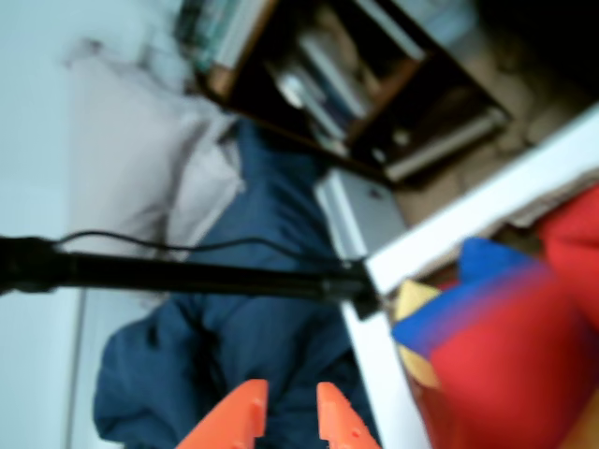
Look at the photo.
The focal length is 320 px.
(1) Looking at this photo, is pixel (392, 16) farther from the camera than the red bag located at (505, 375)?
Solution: Yes
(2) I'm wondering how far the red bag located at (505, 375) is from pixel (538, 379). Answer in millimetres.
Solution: Roughly 15 millimetres.
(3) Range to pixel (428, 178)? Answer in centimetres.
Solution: About 78.9 centimetres.
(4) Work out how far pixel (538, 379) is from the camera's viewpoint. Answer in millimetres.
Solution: It's about 150 millimetres away.
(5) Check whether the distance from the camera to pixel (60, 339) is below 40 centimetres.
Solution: No
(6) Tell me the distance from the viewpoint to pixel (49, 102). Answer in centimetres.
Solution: Depth: 82.0 centimetres.
